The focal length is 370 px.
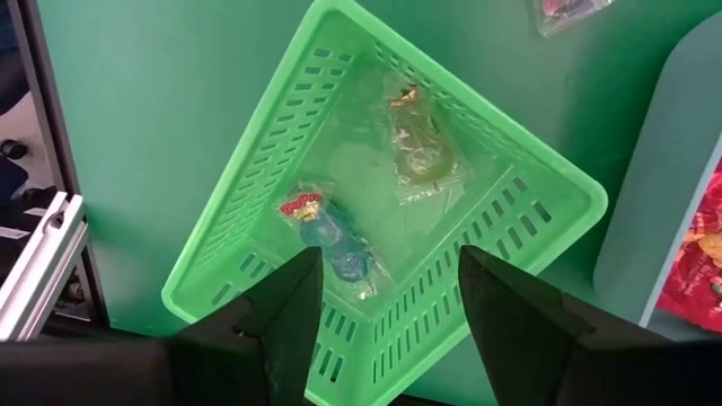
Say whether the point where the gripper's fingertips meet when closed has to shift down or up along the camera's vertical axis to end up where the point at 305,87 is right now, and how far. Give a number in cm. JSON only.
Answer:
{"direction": "up", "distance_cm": 6.0}

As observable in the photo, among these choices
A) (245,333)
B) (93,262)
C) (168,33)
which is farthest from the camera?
(93,262)

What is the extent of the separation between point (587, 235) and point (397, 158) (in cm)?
9.8

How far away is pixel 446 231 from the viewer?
0.185 meters

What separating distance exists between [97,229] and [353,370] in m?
0.181

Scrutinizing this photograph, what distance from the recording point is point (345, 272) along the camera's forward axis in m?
0.195

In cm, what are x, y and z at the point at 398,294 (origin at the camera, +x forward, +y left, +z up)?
(20.0, -2.1, -5.1)

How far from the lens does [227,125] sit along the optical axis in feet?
0.611

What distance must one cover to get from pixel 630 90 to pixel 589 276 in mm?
89

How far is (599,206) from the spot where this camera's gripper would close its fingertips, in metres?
0.066

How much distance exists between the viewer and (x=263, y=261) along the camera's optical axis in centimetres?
20.5

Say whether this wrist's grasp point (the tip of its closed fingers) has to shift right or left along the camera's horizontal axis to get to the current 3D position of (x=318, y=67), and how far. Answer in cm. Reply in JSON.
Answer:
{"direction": "left", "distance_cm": 2.6}

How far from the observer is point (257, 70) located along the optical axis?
0.567 ft

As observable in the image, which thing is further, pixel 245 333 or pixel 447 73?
pixel 447 73

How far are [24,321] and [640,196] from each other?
30.6 cm

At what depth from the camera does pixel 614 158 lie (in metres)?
0.158

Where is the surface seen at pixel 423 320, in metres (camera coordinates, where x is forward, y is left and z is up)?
(0.166, -0.028, -0.054)

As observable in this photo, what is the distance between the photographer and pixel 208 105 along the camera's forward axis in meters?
0.184

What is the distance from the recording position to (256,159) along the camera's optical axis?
0.452 ft

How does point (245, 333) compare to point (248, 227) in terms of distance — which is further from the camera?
point (248, 227)

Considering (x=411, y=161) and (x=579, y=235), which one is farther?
(x=411, y=161)

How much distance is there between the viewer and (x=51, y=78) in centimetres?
19.5

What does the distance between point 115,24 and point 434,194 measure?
17.6 centimetres

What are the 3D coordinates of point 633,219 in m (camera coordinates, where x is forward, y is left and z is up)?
(0.142, -0.106, -0.007)

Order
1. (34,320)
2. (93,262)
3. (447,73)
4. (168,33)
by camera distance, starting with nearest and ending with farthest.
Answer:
(447,73) < (168,33) < (34,320) < (93,262)

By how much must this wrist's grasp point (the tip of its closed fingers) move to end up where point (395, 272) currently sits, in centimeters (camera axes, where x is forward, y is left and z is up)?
(9.0, -0.8, -2.0)

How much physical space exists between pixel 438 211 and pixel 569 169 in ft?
0.251
